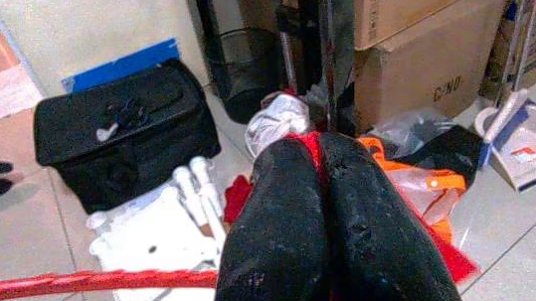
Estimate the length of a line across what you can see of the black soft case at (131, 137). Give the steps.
Actual span: about 45.1 cm
Edges: (42, 165), (210, 113)
Apparent span = sqrt((210 - 42)^2 + (165 - 113)^2) = 176 px
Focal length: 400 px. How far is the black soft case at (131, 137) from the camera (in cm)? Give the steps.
Distance = focal length * actual span / apparent span = 400 * 45.1 / 176 = 102.5 cm
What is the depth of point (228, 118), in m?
1.336
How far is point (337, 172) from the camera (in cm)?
7.6
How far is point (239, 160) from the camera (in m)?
1.177
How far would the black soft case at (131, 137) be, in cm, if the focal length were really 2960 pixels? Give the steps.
Distance = focal length * actual span / apparent span = 2960 * 45.1 / 176 = 758.5 cm
